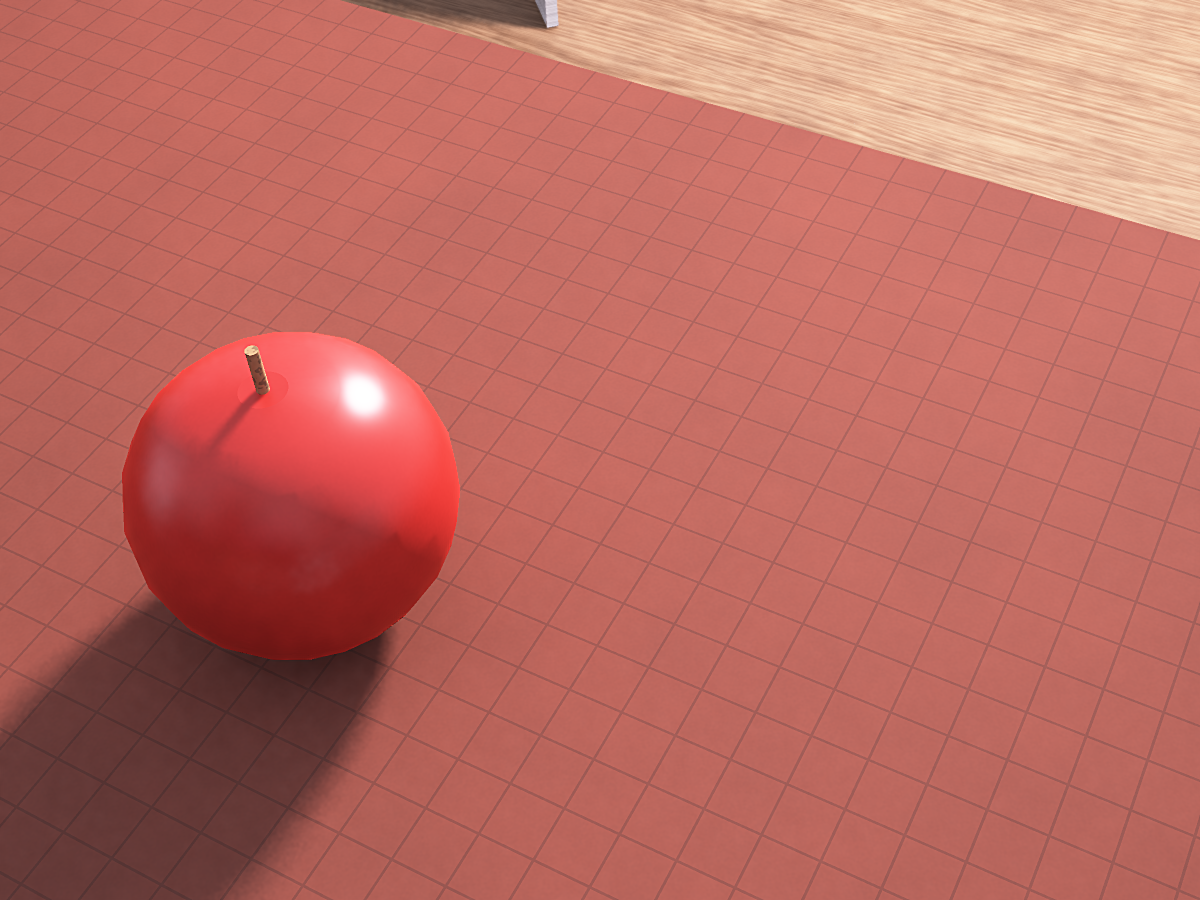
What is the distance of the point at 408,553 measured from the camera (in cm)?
28.7

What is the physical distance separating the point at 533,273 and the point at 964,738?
16.2cm

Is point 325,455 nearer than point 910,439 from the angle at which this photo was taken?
Yes

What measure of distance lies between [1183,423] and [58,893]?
0.836ft

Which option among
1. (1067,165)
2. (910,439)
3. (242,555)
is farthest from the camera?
(1067,165)

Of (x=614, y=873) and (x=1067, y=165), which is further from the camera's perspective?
(x=1067, y=165)

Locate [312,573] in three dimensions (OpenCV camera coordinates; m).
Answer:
(-0.051, 0.022, 0.277)

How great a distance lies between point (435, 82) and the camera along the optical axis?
446 mm

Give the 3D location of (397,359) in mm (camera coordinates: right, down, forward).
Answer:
(-49, -22, 372)

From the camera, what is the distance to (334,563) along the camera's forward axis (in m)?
0.278

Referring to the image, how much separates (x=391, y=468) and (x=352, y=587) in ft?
0.075

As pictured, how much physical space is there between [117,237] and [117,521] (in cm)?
9.8

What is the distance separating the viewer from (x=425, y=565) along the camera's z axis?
11.58 inches

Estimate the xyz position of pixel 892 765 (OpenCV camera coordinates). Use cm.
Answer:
(5.6, 6.0, 29.4)

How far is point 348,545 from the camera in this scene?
0.913 feet

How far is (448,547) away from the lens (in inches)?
12.04

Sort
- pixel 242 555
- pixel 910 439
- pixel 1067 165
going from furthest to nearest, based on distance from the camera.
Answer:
1. pixel 1067 165
2. pixel 910 439
3. pixel 242 555

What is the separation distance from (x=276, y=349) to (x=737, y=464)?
0.356 ft

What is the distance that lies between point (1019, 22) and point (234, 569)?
174.4 centimetres

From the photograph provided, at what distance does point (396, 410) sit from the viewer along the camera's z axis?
11.39 inches

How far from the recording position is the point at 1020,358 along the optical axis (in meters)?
0.364

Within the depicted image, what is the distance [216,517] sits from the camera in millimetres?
275
